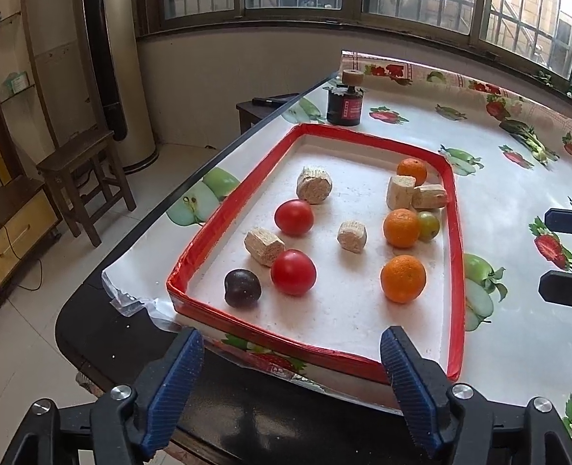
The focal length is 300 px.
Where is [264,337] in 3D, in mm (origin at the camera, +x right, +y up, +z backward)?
(-13, -62, -171)

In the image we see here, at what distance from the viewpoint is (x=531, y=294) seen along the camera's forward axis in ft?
0.722

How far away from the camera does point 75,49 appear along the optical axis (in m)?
1.267

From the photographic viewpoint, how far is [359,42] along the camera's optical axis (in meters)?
1.241

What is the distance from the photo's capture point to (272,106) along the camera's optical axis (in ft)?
4.279

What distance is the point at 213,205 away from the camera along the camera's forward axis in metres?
0.296

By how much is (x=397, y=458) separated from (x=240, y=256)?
19.5cm

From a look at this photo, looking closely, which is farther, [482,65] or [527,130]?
[482,65]

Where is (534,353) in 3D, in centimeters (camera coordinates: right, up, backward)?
(21.1, -9.9, -17.5)

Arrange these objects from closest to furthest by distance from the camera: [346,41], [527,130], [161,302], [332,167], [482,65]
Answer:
[161,302] < [332,167] < [527,130] < [482,65] < [346,41]

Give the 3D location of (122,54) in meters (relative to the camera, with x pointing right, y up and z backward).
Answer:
(-0.980, 1.083, -1.390)

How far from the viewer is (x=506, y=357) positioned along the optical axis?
177 mm

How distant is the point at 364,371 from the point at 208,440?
102 millimetres

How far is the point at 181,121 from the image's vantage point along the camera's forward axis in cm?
192.7

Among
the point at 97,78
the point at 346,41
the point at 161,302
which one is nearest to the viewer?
the point at 161,302

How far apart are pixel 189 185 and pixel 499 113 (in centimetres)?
75.1

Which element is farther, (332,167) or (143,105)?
(143,105)

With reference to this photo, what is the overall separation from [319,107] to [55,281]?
140.4 centimetres

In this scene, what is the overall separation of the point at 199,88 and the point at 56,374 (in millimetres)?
1738

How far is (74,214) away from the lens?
130.3 centimetres

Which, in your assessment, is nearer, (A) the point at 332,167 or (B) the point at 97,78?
(A) the point at 332,167

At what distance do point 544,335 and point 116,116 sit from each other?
2059 mm

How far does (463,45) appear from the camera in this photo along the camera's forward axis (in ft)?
3.533
